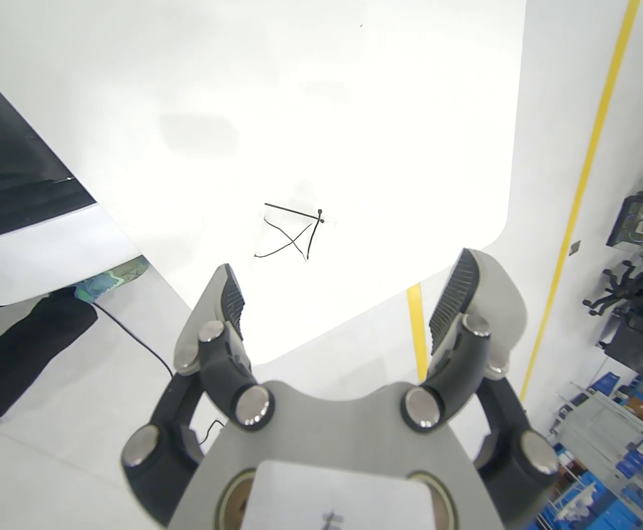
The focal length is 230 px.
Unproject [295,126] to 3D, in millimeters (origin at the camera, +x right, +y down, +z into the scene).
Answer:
(-55, -147, 271)

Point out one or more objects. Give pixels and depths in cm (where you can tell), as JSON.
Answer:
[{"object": "white table", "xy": [351, 99], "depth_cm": 28.0}, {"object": "black cable", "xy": [128, 332]}]

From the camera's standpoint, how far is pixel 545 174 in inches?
57.55

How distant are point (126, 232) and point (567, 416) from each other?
236.59 inches

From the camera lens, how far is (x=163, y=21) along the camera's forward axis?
0.202 meters

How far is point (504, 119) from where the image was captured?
1.218ft

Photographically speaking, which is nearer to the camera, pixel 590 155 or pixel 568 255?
pixel 590 155

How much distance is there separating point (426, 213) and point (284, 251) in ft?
0.816

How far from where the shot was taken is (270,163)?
27.7 centimetres

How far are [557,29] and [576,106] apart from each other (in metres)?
0.460

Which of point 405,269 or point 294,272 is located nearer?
point 294,272

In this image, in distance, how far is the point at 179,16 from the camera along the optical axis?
0.671 feet

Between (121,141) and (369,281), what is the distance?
36.6 centimetres

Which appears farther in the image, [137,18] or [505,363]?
[137,18]

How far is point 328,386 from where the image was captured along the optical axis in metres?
1.482

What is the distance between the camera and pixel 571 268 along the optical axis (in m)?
2.053

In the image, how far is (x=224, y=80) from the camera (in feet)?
0.763

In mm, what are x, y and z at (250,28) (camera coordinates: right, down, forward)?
(-90, -220, 224)
